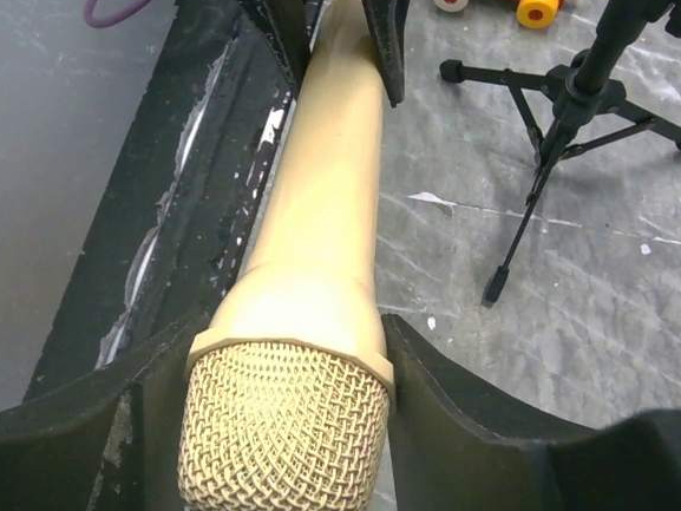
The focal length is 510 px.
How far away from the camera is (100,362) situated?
333mm

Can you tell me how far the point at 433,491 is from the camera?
0.08 meters

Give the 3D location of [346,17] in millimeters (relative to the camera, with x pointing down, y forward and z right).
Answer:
(-99, 215, 2)

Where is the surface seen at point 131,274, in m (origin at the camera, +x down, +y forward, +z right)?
(0.013, 0.352, -0.148)

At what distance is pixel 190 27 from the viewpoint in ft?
1.39

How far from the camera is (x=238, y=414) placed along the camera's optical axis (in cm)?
9.8

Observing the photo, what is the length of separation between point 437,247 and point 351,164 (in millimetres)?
202

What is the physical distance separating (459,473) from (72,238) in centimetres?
36.9

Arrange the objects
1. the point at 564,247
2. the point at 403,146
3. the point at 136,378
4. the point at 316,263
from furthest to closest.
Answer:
the point at 403,146 → the point at 564,247 → the point at 316,263 → the point at 136,378

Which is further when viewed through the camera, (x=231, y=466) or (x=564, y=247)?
(x=564, y=247)

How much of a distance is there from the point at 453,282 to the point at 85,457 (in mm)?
290

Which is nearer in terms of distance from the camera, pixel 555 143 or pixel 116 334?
pixel 555 143

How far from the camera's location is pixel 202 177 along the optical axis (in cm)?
37.6

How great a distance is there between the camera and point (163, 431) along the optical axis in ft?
0.33

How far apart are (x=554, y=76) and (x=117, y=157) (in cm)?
30.7

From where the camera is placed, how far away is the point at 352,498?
0.10 meters

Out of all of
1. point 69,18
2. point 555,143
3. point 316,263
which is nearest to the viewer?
point 316,263

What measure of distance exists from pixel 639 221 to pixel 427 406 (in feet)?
1.02

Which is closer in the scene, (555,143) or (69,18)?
(555,143)

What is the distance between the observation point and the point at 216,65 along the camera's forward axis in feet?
1.34

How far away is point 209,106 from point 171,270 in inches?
5.31

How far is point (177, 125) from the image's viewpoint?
39.2 cm

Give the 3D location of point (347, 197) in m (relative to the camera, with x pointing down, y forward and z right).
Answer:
(-0.016, 0.146, 0.002)
